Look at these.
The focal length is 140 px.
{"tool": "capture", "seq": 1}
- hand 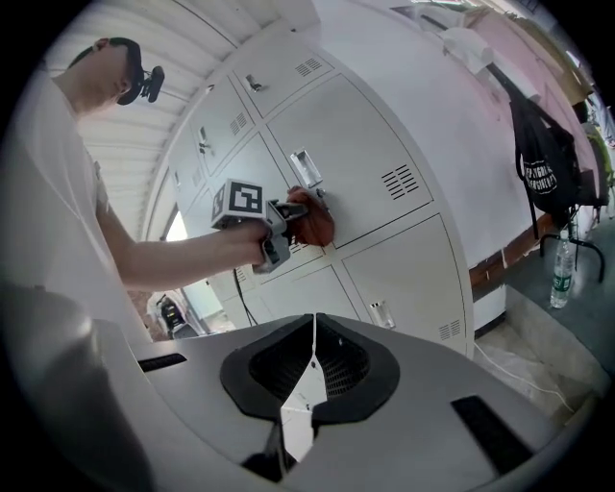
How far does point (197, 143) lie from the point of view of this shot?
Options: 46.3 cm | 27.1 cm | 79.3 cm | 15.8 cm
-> 46.3 cm
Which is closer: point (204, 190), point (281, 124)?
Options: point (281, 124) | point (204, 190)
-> point (281, 124)
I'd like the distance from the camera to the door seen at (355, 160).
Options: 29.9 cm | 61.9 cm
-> 29.9 cm
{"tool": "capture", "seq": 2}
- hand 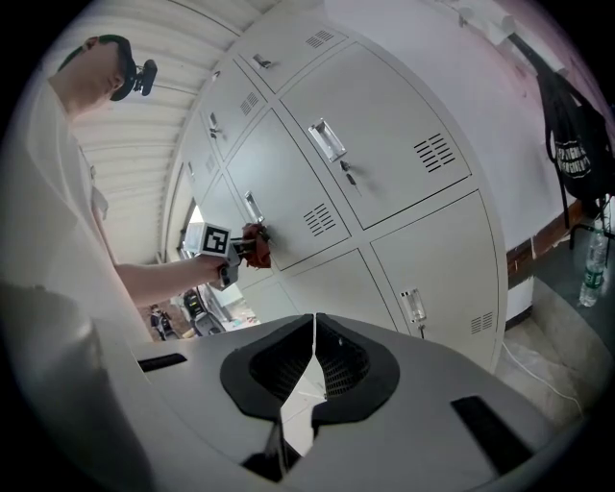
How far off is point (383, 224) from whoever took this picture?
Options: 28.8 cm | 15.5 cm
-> 28.8 cm
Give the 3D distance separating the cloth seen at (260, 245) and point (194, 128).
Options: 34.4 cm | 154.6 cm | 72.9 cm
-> 72.9 cm
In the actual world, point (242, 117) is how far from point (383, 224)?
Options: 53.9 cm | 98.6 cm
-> 53.9 cm
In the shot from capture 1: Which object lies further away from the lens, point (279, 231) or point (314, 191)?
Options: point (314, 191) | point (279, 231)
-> point (314, 191)
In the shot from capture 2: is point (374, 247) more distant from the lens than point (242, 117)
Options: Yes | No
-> No
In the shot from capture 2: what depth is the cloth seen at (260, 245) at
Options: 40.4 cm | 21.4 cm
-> 40.4 cm
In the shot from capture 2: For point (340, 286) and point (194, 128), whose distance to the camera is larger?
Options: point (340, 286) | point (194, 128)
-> point (194, 128)
